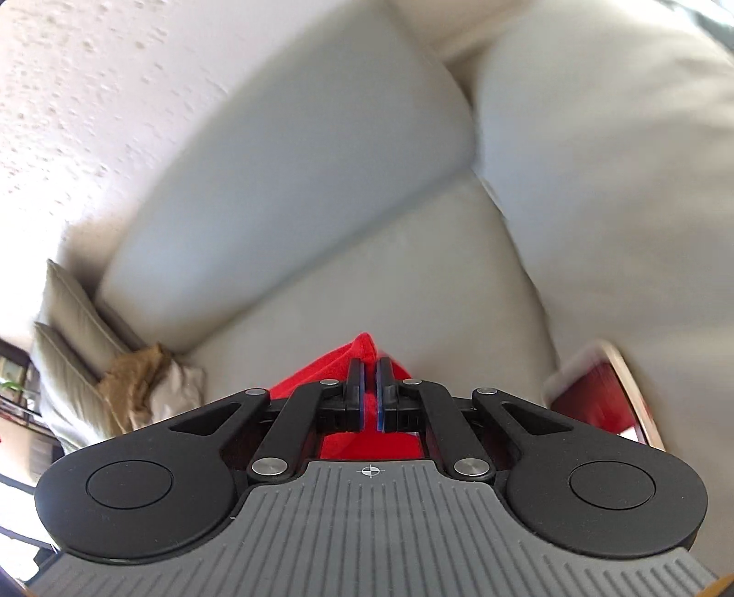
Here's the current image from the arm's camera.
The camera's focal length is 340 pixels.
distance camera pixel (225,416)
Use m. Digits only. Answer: 0.078
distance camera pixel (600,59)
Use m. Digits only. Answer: 0.201
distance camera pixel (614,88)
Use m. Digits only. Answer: 0.191
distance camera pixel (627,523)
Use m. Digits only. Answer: 0.037
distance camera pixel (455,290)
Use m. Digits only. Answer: 0.329
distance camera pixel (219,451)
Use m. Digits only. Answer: 0.061
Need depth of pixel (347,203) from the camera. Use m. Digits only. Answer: 0.440
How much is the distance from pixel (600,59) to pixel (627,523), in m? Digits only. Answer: 0.335
